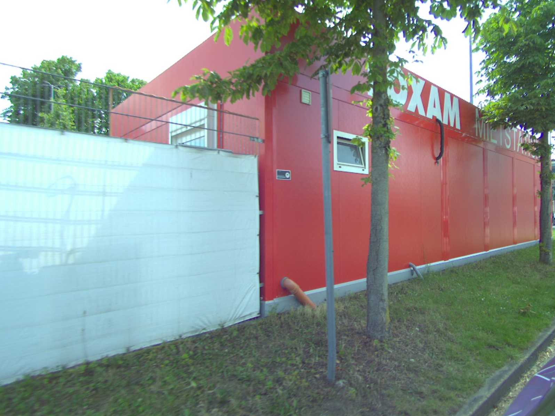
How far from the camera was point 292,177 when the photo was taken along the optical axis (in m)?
4.26

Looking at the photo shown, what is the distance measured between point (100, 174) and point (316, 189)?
2.65 m

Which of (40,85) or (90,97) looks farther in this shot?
(90,97)

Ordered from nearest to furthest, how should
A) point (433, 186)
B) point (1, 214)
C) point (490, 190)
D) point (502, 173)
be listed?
point (1, 214)
point (433, 186)
point (490, 190)
point (502, 173)

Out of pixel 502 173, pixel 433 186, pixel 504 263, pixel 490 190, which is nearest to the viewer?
pixel 433 186

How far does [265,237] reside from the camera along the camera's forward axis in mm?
3996

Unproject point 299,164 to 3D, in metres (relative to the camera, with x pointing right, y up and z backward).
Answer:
(0.28, 0.52, -4.37)

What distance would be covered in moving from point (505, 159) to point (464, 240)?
140 inches

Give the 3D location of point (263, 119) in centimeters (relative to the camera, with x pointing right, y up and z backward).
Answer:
(-16, 99, -402)

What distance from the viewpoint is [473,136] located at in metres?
8.26

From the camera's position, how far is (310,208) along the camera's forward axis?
4.49 metres

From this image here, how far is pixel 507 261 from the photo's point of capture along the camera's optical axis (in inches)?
316

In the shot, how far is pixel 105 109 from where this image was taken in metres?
2.78

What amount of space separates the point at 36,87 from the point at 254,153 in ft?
6.84

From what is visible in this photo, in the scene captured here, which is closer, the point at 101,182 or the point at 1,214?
the point at 1,214

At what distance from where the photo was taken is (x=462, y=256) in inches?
300

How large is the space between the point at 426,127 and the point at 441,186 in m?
1.23

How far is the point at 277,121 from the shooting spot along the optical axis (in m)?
4.09

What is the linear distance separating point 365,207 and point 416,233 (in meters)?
1.64

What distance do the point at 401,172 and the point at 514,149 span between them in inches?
252

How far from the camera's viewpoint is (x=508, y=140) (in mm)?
9940

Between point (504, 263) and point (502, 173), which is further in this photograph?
point (502, 173)

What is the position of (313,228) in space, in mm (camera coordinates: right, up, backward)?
(465, -261, -4505)
